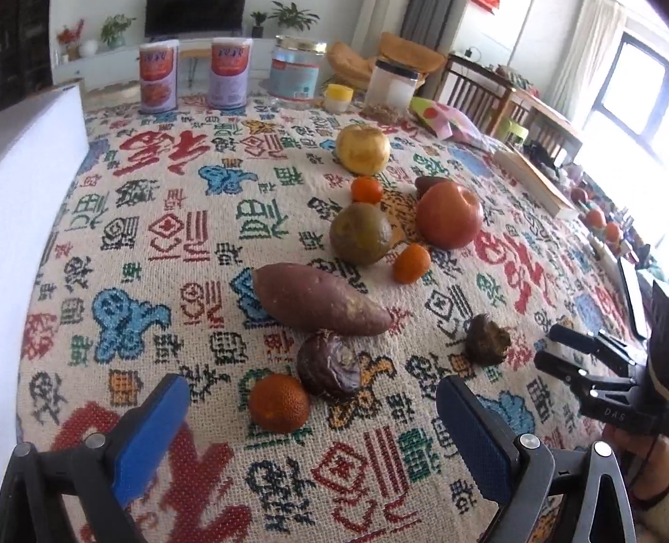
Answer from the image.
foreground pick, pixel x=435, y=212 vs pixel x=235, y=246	Pixel x=235, y=246.
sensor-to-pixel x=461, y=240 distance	0.272 m.
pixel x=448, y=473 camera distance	0.147 m.
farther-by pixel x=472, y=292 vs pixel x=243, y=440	0.122 m.
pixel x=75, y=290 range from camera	0.161 m.
